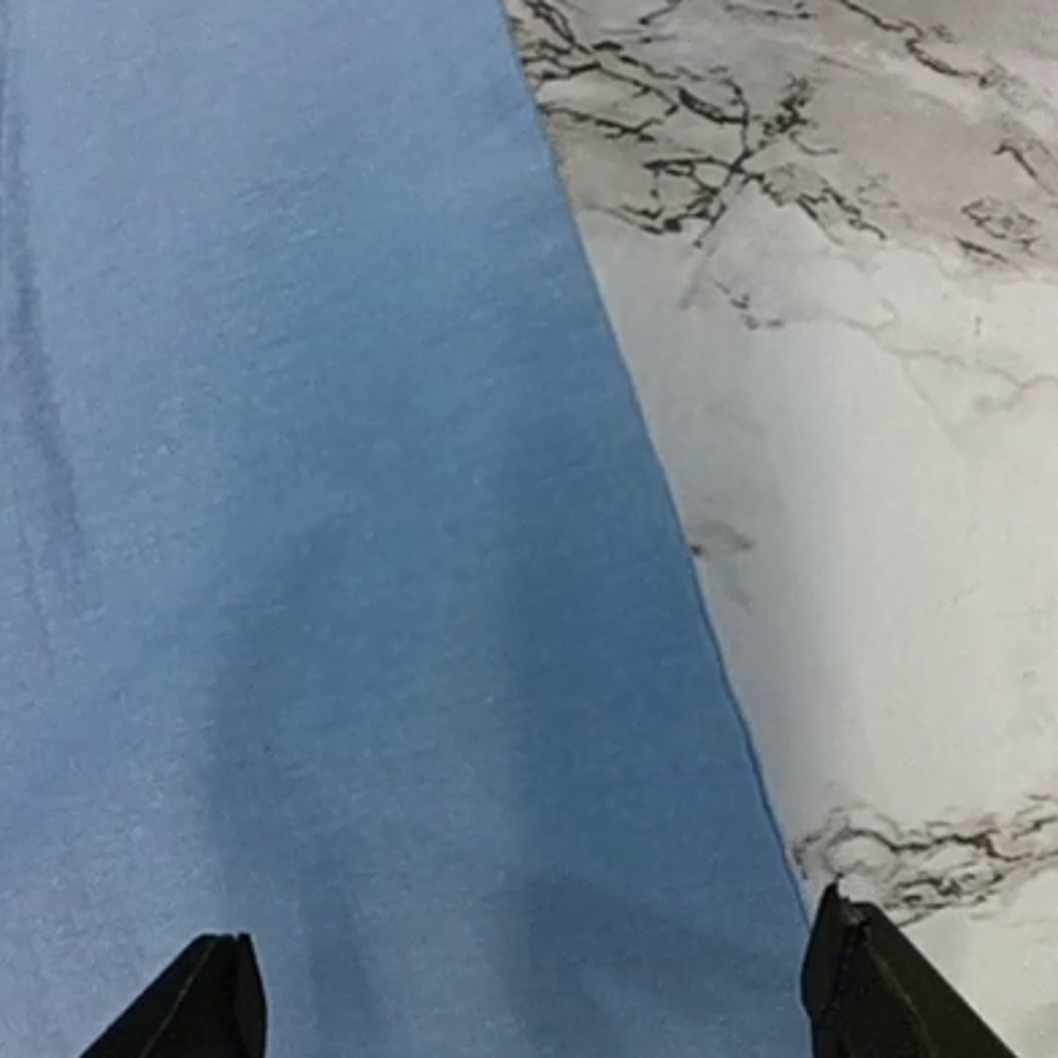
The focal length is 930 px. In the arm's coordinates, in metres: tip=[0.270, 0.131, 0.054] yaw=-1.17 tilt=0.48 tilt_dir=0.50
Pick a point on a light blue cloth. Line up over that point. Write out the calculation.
Light blue cloth: pixel (174, 553)
Where the gripper would land: (524, 857)
Offset right in the picture ≈ -0.054 m
Offset up in the picture ≈ 0.047 m
Picture right, in the arm's axes = (cos(yaw), sin(yaw)) = (cos(-1.17), sin(-1.17)) = (0.390, -0.921)
Picture up, in the arm's axes = (-sin(yaw), cos(yaw)) = (0.921, 0.390)
Move = offset right * picture right + offset up * picture up = -0.054 * (0.390, -0.921) + 0.047 * (0.921, 0.390) = (0.022, 0.068) m
Target = tip + move = (0.270, 0.131) + (0.022, 0.068) = (0.292, 0.199) m
Length of the move = sqrt(0.022^2 + 0.068^2) = 0.071 m
Lined up before moving (within 0.02 m)? 0.071 >= 0.02, so no
